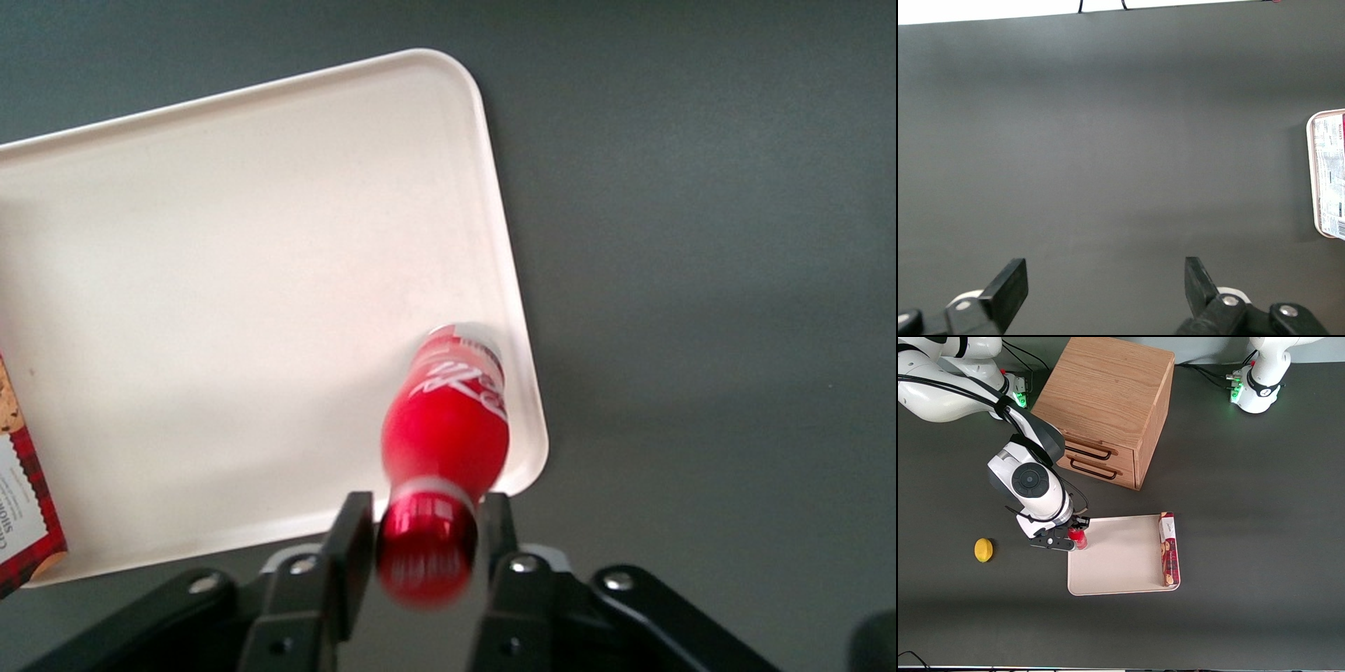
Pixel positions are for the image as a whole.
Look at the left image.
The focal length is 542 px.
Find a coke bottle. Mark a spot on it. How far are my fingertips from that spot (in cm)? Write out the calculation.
Where the fingertips would meet: at (420, 522), depth: about 15.5 cm
Coke bottle: at (448, 427), depth: about 18.1 cm
Ahead = object depth - fingertip depth = 18.1 - 15.5 = 2.6 cm
Right of the fingertips: about 0.8 cm
Down from the fingertips: about -2.3 cm
Distance = sqrt(ahead^2 + right^2 + down^2) = sqrt(2.6^2 + 0.8^2 + (-2.3)^2) = 3.6 cm
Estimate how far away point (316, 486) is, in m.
0.342
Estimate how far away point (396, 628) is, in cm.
35.7
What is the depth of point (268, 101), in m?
0.308
